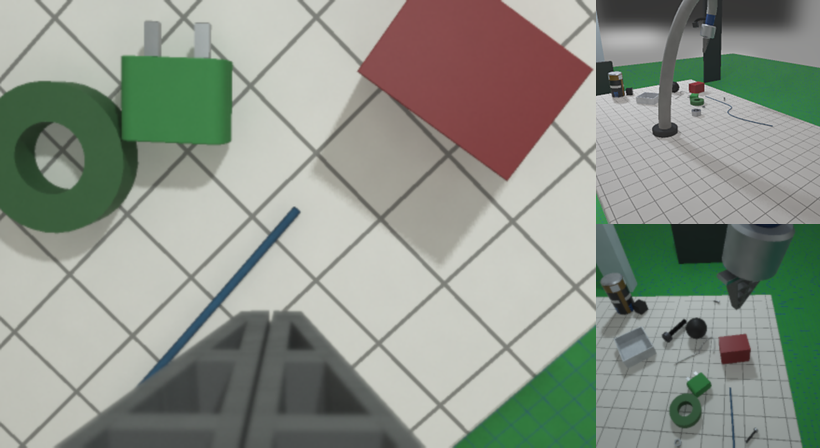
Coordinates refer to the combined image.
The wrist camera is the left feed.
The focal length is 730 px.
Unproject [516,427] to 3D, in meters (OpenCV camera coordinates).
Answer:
(0.304, 0.283, 1.006)

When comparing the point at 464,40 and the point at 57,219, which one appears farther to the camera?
the point at 57,219

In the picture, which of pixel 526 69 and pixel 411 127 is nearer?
pixel 526 69

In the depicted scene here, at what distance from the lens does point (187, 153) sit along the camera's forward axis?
0.339 metres

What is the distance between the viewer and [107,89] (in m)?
0.339

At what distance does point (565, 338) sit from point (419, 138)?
114mm

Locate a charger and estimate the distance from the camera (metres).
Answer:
[176, 94], 0.309 metres

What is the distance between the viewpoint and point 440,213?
0.329 meters

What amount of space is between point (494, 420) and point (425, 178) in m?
0.773

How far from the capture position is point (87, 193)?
0.328 meters

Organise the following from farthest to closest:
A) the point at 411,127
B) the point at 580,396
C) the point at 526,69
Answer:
the point at 580,396 > the point at 411,127 > the point at 526,69

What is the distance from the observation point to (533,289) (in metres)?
0.329

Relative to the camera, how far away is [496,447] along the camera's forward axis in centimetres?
101.4

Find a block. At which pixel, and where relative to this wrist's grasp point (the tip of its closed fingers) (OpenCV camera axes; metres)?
(476, 76), offset (0.070, -0.074, 0.152)

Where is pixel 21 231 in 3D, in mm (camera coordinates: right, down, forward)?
(-132, 3, 356)

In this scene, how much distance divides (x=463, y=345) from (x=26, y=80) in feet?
0.775

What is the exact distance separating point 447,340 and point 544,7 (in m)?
0.154

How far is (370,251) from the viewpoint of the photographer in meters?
0.336

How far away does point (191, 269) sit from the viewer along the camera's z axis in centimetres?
34.8
